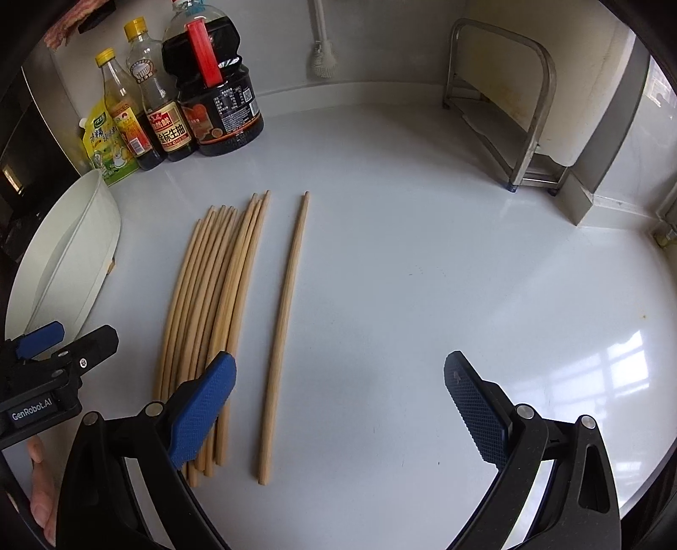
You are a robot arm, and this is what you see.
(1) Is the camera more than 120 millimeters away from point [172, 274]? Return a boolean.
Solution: true
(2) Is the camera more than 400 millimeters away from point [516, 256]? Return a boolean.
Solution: false
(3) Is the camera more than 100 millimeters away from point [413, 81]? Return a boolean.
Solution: true
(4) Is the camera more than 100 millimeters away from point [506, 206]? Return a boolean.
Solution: true
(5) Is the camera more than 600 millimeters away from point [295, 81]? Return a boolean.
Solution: false
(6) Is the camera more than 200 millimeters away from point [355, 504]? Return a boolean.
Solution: false
